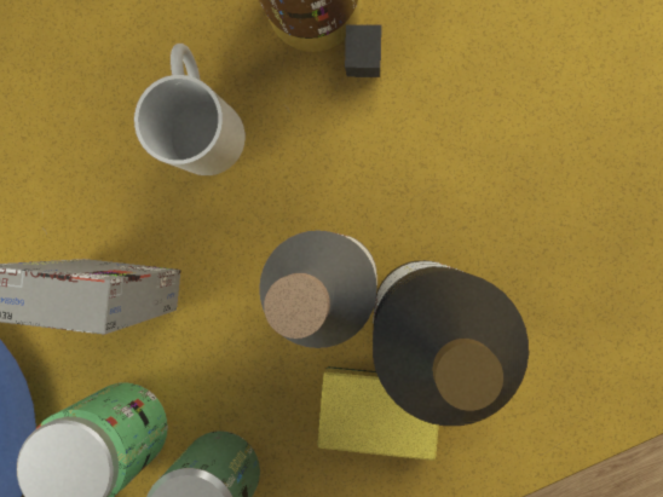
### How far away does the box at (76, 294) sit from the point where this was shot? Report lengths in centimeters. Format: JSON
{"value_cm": 45.8}

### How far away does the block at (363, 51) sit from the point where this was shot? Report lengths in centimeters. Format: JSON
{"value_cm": 57.4}

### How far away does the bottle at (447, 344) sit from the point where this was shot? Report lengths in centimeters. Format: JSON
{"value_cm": 31.1}

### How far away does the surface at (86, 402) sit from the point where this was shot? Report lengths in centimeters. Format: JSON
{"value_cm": 54.6}

